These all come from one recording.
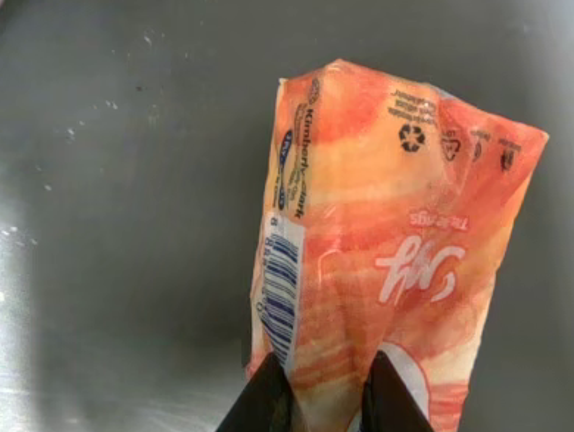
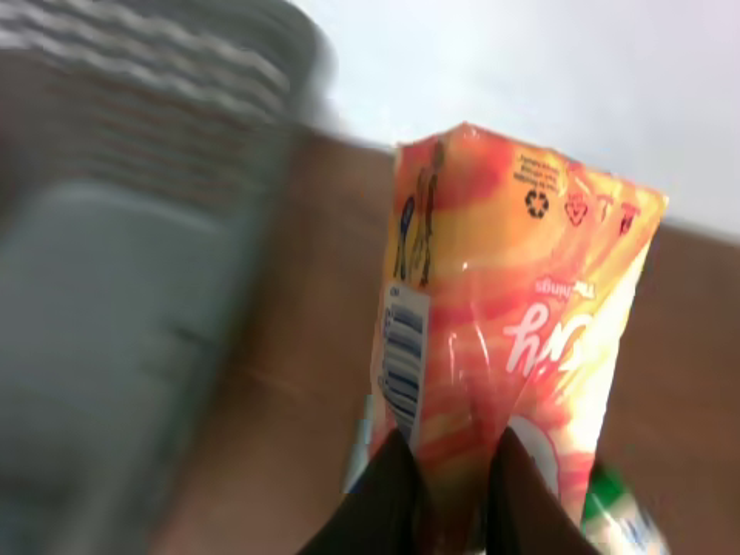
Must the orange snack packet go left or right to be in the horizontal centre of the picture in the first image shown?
left
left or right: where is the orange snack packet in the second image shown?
right
